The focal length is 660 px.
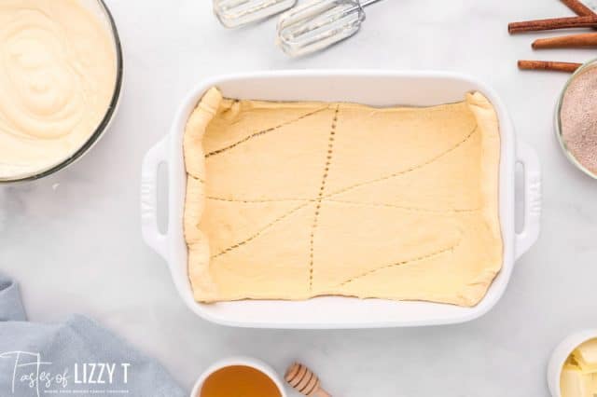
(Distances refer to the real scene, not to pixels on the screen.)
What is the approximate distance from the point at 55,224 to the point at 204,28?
1.15ft

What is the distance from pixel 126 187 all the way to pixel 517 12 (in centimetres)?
60

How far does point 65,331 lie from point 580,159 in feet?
2.44

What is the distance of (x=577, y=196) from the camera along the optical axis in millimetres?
921

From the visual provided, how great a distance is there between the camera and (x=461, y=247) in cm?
90

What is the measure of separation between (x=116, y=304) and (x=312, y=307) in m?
0.29

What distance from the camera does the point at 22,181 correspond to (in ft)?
2.81

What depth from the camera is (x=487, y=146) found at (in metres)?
0.83

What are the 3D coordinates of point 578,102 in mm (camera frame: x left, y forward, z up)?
(-372, 872, 127)

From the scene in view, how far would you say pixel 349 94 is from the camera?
2.83 feet

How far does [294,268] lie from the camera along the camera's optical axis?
0.91 metres

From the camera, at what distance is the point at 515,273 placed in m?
0.93

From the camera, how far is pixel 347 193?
2.99 feet

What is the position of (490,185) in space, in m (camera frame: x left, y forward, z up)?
(-0.24, 0.83, 0.02)

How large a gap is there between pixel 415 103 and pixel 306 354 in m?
0.39

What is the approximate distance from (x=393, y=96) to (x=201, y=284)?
0.35 m

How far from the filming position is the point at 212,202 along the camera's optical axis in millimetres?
896

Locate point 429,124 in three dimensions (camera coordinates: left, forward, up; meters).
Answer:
(-0.18, 0.89, 0.10)
